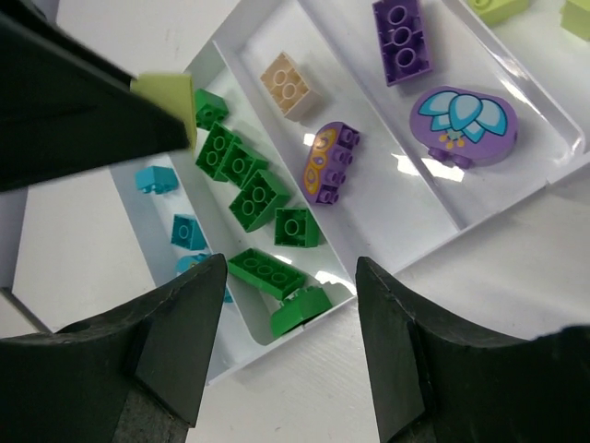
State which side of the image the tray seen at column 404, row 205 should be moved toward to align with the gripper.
left
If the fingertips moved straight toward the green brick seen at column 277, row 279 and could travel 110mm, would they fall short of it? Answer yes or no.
yes
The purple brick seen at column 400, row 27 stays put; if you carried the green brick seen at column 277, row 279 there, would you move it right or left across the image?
right
